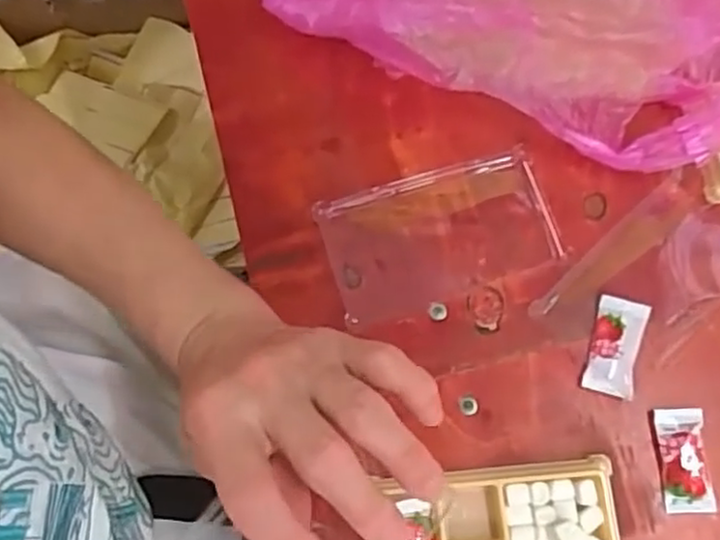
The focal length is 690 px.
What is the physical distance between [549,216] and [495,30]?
0.12 metres

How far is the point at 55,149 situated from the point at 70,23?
27.81 inches

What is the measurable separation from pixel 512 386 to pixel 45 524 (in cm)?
25.2

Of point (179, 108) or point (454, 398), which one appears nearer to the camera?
point (454, 398)

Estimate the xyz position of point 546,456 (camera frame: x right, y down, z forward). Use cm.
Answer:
(10.6, 10.6, 39.2)

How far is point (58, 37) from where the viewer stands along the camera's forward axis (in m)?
0.98

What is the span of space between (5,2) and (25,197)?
0.71 m

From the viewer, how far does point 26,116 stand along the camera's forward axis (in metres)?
0.36

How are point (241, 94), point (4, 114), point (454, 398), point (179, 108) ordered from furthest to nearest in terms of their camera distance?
1. point (179, 108)
2. point (241, 94)
3. point (454, 398)
4. point (4, 114)

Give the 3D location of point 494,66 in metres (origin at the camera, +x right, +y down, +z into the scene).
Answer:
(0.082, -0.125, 0.423)

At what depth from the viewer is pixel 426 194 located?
43.3cm

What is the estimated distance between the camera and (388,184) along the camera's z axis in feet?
1.40

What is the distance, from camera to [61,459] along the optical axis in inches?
10.92

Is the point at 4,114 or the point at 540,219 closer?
the point at 4,114

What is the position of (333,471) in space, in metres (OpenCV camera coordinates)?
(-0.009, 0.073, 0.249)

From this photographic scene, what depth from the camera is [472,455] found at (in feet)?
1.29

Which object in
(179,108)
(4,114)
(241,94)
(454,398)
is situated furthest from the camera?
(179,108)

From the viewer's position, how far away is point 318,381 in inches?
10.66

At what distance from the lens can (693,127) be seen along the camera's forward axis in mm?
402

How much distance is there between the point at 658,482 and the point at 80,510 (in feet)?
0.99

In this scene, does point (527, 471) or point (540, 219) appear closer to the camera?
point (527, 471)

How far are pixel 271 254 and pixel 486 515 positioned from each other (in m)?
0.20

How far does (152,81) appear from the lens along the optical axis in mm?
1001
